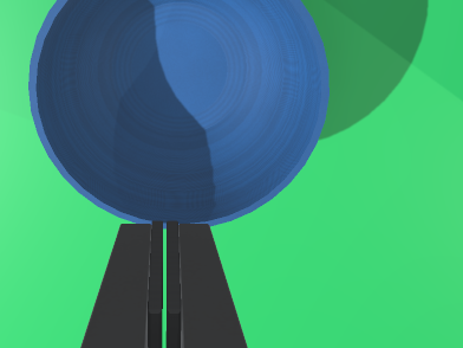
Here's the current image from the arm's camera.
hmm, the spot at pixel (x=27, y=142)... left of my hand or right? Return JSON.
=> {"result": "left"}
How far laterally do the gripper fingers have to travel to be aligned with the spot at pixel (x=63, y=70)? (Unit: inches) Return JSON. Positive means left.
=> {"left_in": 1.7}
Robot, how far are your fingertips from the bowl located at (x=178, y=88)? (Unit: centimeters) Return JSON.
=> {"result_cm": 14.3}
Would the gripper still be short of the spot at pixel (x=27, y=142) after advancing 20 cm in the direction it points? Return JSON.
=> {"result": false}
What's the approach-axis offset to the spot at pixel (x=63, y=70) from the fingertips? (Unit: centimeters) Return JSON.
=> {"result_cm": 12.1}
